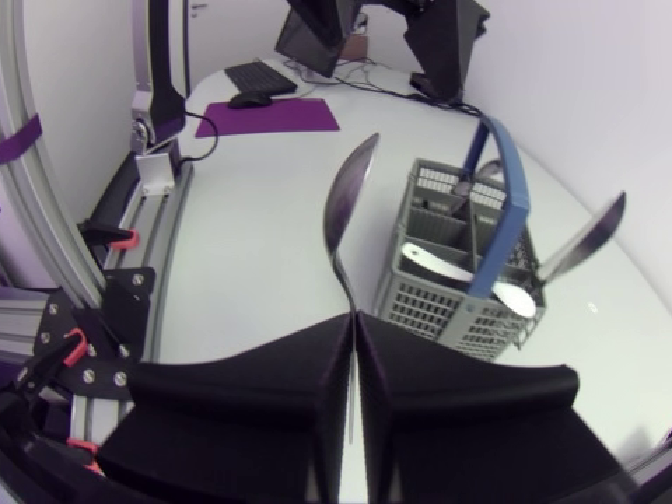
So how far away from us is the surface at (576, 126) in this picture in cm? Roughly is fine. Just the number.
60

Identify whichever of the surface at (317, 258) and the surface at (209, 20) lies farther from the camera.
surface at (209, 20)

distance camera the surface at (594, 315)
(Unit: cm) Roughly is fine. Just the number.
38

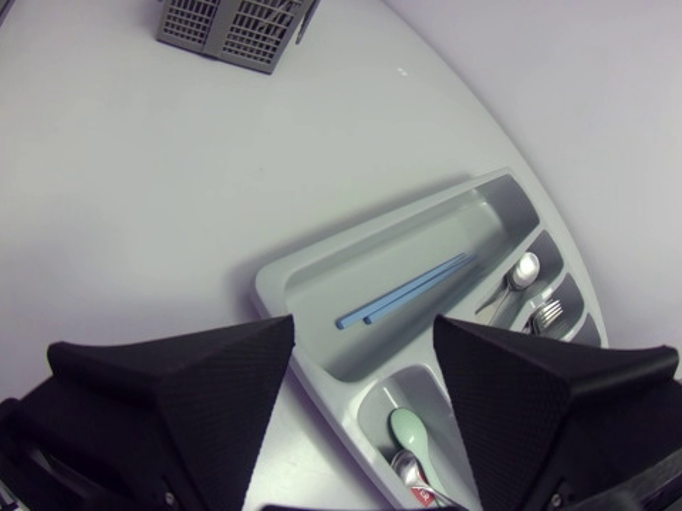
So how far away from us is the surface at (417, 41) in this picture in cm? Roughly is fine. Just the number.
62

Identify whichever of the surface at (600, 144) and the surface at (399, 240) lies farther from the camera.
surface at (600, 144)

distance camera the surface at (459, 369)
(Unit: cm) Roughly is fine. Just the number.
9

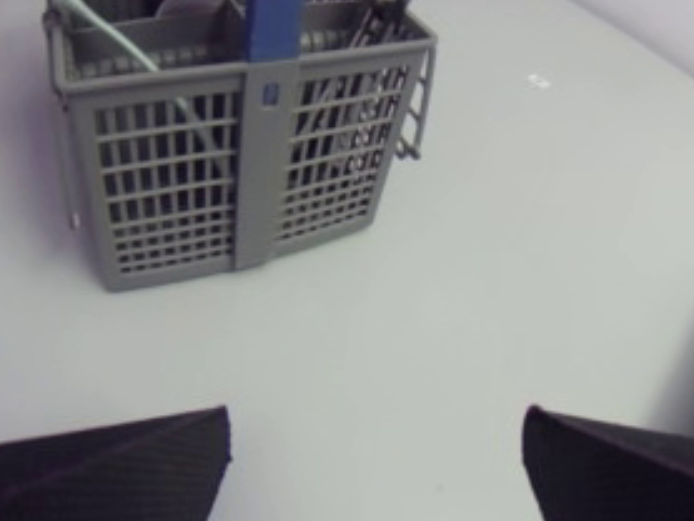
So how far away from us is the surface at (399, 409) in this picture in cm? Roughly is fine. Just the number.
24

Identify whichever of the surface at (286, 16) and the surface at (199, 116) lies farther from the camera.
surface at (199, 116)

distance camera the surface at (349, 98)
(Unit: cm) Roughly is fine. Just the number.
22

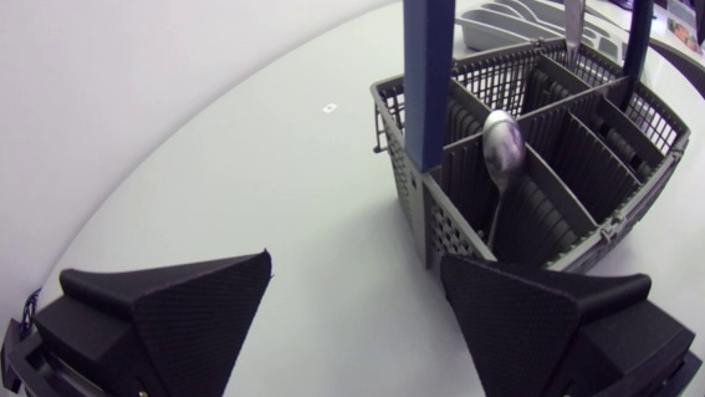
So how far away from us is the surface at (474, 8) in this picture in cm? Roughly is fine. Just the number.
39

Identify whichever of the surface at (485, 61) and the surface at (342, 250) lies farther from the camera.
surface at (342, 250)

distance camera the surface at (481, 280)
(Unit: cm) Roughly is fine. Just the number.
8

